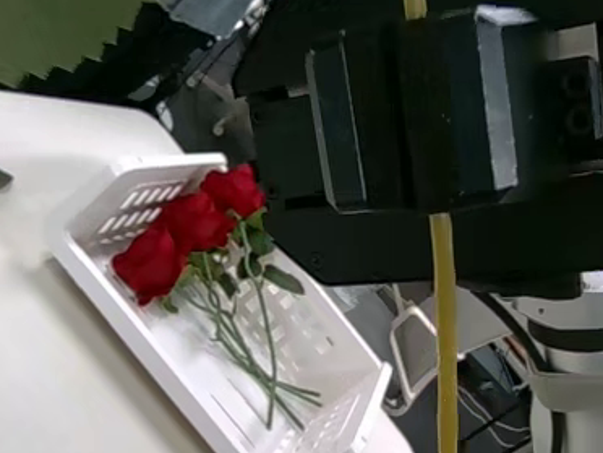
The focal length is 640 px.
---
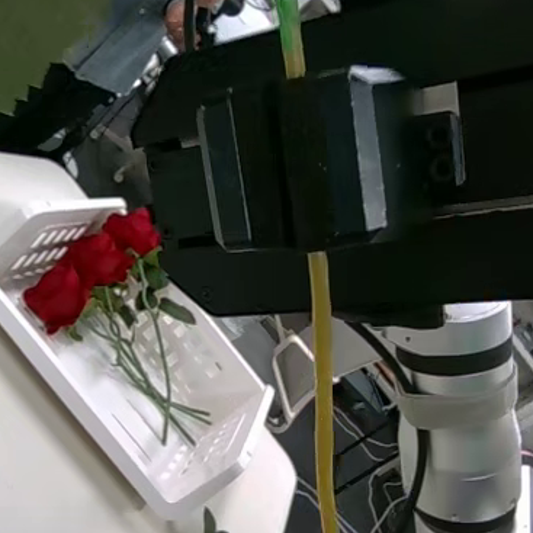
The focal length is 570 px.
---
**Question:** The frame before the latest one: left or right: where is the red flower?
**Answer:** Left

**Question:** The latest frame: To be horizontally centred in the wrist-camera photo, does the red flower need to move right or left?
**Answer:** Right

